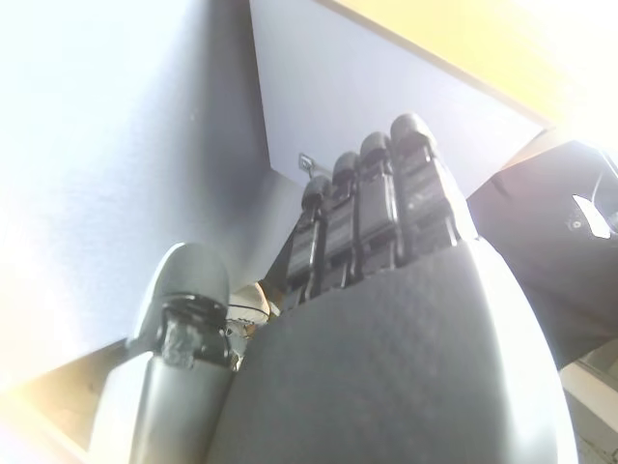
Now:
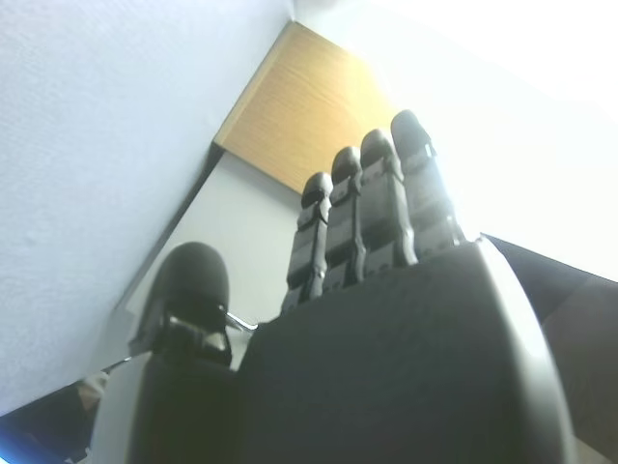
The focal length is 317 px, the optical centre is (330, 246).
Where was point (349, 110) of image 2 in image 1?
out of view
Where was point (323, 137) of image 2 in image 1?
out of view
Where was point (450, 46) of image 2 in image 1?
out of view
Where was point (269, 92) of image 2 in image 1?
out of view
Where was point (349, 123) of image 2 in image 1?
out of view
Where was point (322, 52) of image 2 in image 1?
out of view
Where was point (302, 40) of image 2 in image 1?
out of view
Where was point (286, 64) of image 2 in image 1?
out of view
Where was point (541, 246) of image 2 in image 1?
out of view
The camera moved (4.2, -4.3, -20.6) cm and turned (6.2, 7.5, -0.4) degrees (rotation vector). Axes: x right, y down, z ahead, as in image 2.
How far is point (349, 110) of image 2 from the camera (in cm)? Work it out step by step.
In image 1: out of view, so can't triangulate
Depth ≈ 44.5 cm
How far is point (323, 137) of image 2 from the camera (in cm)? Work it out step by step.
In image 1: out of view, so can't triangulate
Depth ≈ 43.7 cm
